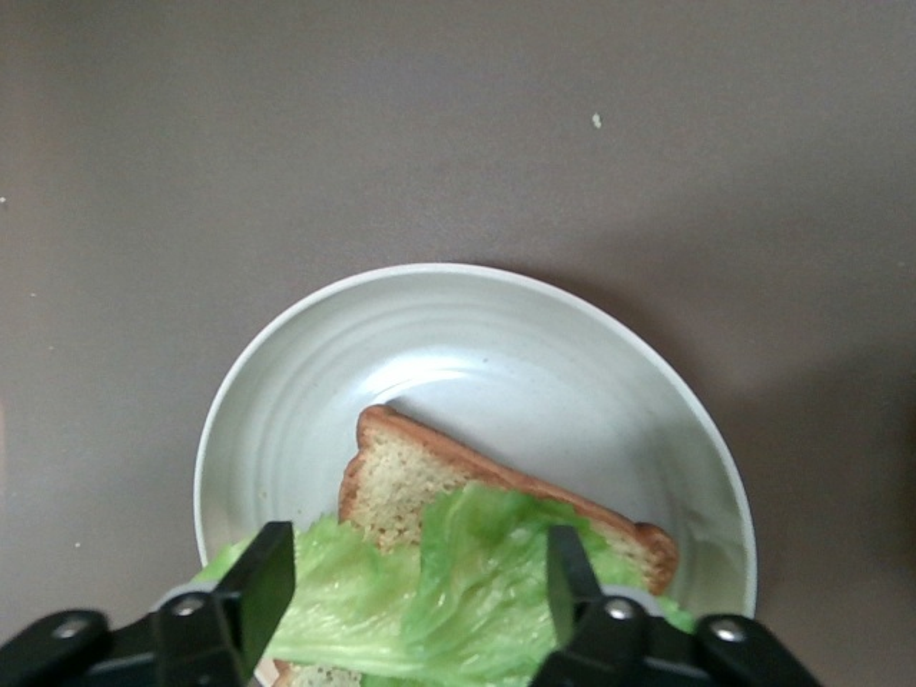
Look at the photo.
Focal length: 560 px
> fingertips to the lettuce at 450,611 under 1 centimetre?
nope
